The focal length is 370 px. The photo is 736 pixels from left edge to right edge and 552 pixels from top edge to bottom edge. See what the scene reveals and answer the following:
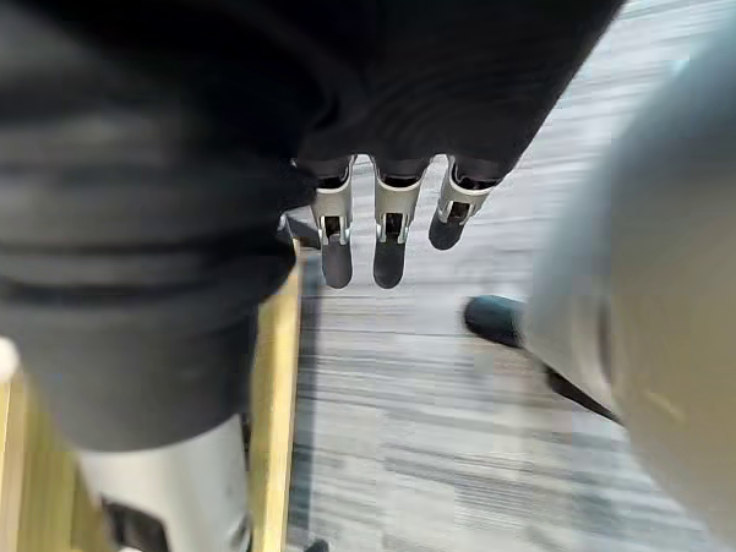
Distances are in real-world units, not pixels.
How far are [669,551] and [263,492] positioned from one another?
540mm

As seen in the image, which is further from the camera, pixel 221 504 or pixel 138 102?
pixel 221 504

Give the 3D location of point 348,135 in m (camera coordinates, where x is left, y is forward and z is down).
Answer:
(0.003, 0.067, -0.025)

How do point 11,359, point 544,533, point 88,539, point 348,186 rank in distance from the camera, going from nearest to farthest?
1. point 348,186
2. point 11,359
3. point 88,539
4. point 544,533

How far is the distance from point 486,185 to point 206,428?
9.9 centimetres

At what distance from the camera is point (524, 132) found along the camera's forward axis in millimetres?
75

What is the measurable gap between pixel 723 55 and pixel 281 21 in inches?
7.38

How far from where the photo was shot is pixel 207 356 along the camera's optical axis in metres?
0.054

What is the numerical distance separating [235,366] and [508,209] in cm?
56.0

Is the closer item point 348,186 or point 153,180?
point 153,180

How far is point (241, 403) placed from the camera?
0.064 meters

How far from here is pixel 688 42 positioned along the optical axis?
0.479 m

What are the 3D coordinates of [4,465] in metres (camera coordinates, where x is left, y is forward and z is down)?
(0.275, 0.266, 0.144)

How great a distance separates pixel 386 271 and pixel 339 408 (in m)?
0.521

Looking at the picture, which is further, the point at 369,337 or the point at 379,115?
the point at 369,337

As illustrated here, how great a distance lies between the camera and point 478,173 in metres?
0.102

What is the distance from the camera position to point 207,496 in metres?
0.061

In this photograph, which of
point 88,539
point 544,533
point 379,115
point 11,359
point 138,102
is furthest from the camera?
point 544,533

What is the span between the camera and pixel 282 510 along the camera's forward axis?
547mm

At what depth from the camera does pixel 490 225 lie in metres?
0.565

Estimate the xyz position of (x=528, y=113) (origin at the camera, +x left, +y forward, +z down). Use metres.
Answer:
(-0.029, 0.068, -0.030)

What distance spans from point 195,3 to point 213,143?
0.013m

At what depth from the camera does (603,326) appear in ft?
0.598
